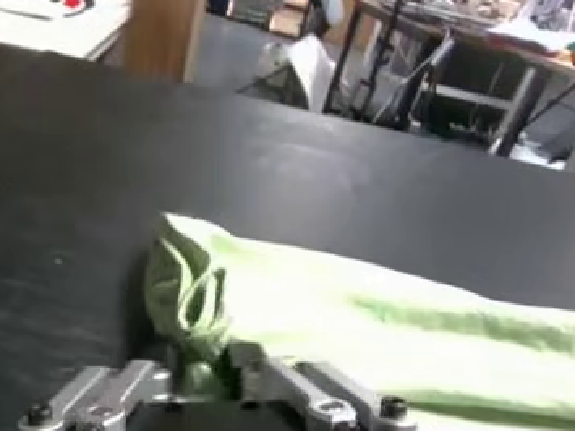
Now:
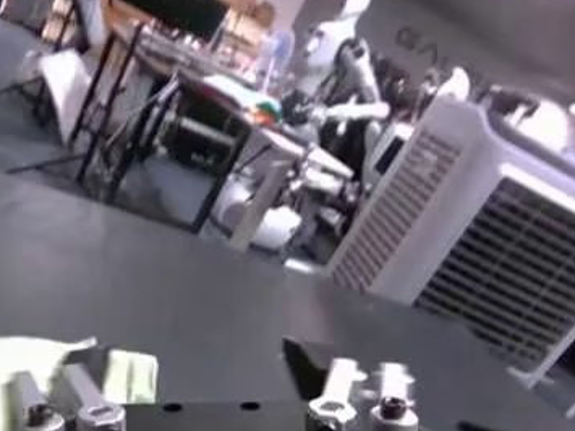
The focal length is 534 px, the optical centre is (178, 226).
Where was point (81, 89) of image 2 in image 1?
[326, 73]
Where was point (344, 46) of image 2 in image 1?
out of view
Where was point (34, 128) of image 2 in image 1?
hidden
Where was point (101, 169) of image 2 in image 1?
hidden
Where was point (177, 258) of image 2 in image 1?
out of view
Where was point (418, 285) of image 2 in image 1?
out of view
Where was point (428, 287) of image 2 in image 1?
out of view
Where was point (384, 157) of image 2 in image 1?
out of view
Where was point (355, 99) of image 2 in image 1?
out of view
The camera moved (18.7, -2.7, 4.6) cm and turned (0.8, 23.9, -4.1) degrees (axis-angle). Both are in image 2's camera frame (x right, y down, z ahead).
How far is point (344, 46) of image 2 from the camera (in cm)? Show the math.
Match in image 1: out of view, so can't triangulate
Estimated depth ≈ 275.0 cm
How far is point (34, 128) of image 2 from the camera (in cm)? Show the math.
Match in image 1: hidden, so can't triangulate
Estimated depth ≈ 324.4 cm
